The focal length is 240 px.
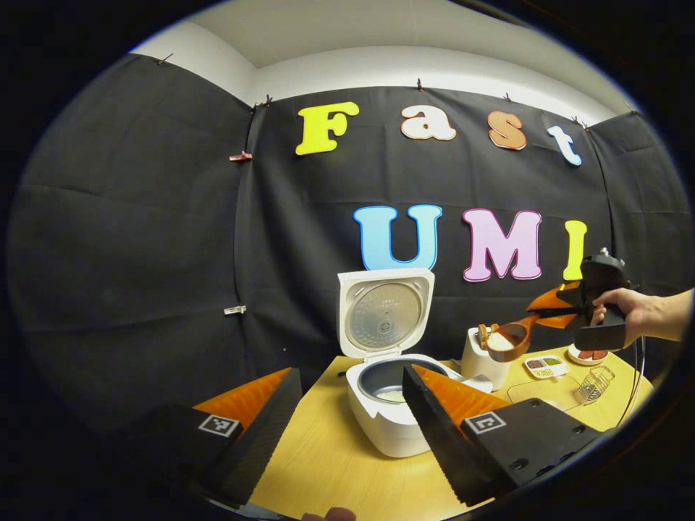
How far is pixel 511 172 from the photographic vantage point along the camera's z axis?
71.9cm

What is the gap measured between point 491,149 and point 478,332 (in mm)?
821

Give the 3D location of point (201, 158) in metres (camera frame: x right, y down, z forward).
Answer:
(-0.561, -0.449, 0.683)

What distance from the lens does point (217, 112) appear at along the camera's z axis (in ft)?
2.280

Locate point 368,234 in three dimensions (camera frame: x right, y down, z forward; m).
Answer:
(0.080, -0.109, 0.856)

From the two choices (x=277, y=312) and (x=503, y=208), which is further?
(x=277, y=312)

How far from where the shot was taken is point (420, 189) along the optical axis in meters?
0.814

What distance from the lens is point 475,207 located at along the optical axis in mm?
771

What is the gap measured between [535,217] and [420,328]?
712 millimetres

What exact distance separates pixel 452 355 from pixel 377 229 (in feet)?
2.143

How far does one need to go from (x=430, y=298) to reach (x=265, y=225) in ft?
2.384

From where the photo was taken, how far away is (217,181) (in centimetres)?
78.3

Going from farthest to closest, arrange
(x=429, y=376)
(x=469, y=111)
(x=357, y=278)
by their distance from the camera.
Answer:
(x=469, y=111)
(x=357, y=278)
(x=429, y=376)

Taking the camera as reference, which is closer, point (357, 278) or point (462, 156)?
point (357, 278)

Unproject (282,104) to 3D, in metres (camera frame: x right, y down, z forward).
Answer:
(-0.325, -0.901, 0.889)

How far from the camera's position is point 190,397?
54.5cm

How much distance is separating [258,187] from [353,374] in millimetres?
895

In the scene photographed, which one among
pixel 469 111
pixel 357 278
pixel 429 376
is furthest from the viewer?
pixel 469 111

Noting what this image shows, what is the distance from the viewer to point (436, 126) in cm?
78.2

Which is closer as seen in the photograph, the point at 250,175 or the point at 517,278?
the point at 517,278

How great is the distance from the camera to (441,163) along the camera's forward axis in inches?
31.19

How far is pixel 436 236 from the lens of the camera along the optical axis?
80.7 cm

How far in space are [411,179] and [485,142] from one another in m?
0.410
